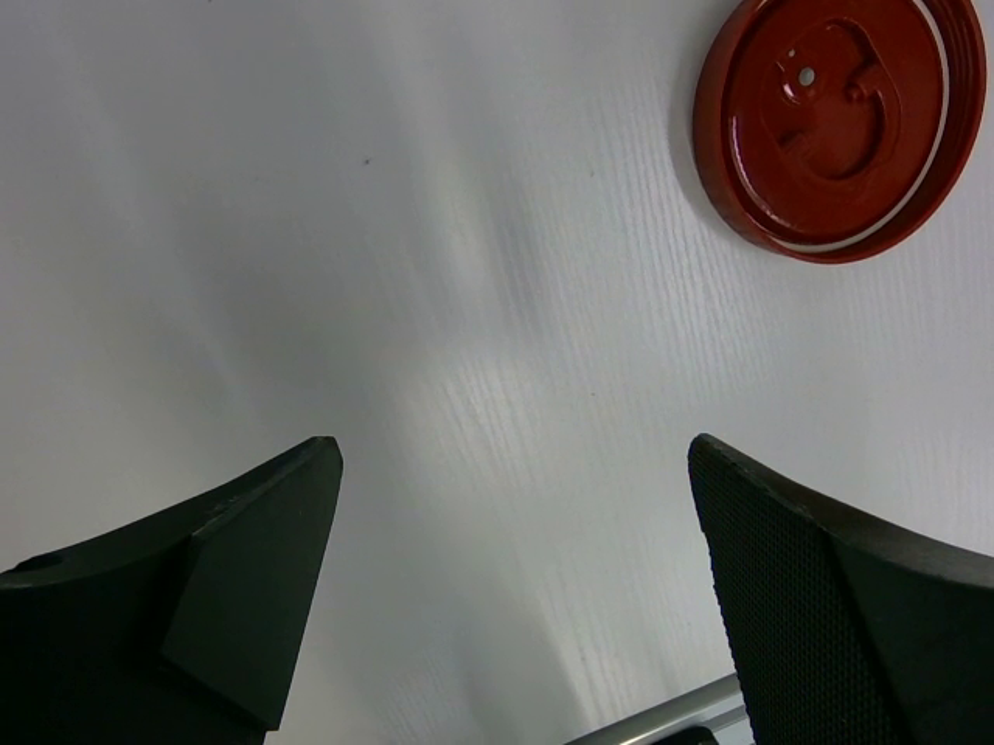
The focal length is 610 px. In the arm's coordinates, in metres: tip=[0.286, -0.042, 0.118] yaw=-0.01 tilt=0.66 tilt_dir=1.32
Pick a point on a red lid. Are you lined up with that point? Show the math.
Red lid: at (841, 107)
Going straight down, the gripper lands at: (467, 363)
Offset right in the image: about 0.154 m
Offset up in the image: about 0.101 m
Image right, in the arm's axes = (cos(yaw), sin(yaw)) = (cos(-0.01), sin(-0.01)) = (1.000, -0.010)
Image up, in the arm's axes = (-sin(yaw), cos(yaw)) = (0.010, 1.000)
Move = offset right * image right + offset up * image up = 0.154 * (1.000, -0.010) + 0.101 * (0.010, 1.000) = (0.155, 0.099) m
Target = tip + move = (0.286, -0.042) + (0.155, 0.099) = (0.441, 0.057) m
Distance to move = sqrt(0.155^2 + 0.099^2) = 0.184 m
Lined up (within 0.02 m)? 0.184 >= 0.02, so no
